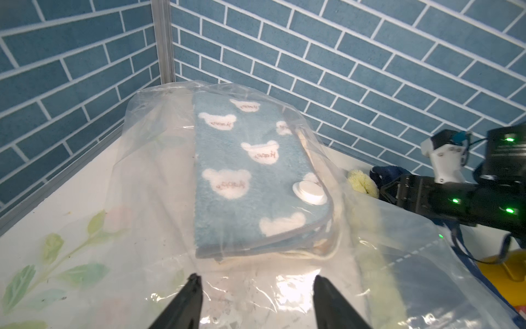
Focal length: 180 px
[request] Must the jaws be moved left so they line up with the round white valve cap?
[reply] No
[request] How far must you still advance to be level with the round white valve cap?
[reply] About 19.8 cm
